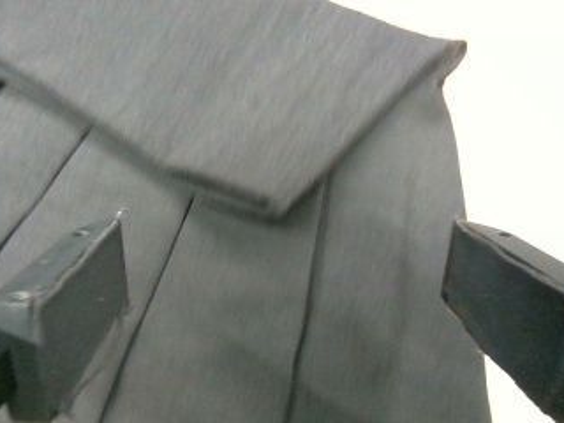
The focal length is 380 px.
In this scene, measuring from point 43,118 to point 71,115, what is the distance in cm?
1.4

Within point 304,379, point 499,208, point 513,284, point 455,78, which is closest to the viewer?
point 513,284

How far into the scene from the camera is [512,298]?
0.078m

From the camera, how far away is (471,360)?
5.38 inches

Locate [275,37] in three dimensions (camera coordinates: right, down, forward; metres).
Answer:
(-0.004, -0.092, 0.202)

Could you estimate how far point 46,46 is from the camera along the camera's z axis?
188mm

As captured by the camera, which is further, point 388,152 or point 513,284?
point 388,152

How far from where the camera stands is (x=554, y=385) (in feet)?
0.226

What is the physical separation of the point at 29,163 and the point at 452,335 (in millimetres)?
185

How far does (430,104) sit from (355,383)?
5.21 inches

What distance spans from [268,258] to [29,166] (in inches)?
4.48

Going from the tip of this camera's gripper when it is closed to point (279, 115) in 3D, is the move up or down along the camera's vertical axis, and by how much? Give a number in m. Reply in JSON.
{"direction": "up", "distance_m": 0.051}

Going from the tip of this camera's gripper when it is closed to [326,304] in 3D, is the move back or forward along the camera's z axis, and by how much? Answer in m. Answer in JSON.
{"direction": "forward", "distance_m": 0.032}

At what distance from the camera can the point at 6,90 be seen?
17.8 cm

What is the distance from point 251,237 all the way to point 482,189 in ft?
0.336

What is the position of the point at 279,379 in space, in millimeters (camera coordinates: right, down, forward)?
(-1, 58, 132)

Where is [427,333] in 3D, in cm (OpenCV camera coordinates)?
(5.2, 4.4, 14.2)

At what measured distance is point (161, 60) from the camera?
192 mm

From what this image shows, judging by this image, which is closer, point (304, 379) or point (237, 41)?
point (304, 379)

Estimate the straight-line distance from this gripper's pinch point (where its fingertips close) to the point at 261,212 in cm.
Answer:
4.6

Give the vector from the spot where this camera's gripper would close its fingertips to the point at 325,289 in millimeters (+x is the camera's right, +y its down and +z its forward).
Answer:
(16, 23, 35)

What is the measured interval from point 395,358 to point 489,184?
0.088m

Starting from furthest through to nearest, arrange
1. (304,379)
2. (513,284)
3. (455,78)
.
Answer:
(455,78) → (304,379) → (513,284)

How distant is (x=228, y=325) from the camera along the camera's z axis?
0.454 feet

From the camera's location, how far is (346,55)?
0.196 m

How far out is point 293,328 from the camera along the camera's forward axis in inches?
5.52

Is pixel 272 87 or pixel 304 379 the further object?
pixel 272 87
